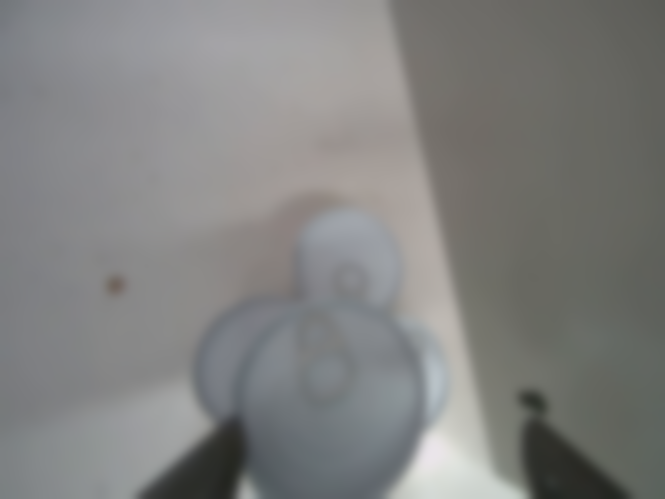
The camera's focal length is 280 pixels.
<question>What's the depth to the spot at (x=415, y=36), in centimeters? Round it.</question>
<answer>28</answer>
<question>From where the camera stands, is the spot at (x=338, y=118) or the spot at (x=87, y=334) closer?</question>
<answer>spot at (x=87, y=334)</answer>
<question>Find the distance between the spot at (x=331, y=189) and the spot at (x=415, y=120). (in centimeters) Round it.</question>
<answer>12</answer>
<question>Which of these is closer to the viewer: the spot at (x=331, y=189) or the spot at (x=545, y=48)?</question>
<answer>spot at (x=545, y=48)</answer>
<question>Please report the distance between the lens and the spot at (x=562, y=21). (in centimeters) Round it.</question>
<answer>14</answer>
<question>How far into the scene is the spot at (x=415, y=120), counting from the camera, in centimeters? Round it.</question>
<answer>30</answer>
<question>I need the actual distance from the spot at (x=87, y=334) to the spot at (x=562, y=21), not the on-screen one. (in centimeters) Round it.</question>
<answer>34</answer>
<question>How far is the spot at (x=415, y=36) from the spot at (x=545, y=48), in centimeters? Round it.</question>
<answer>16</answer>
